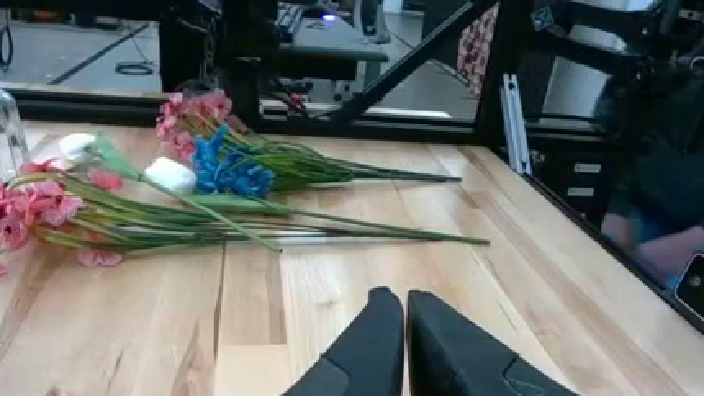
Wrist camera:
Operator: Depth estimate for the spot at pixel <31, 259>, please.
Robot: 394 millimeters
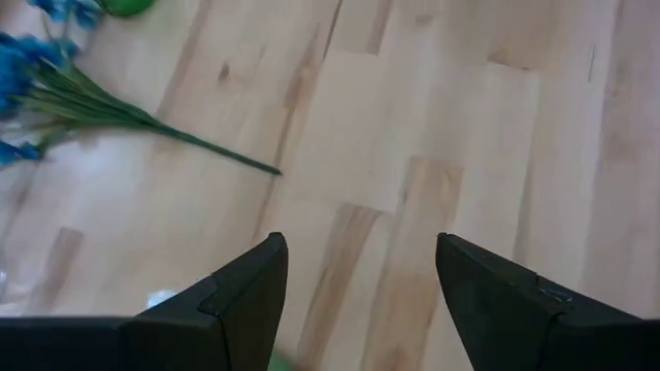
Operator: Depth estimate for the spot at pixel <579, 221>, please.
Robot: 237 millimeters
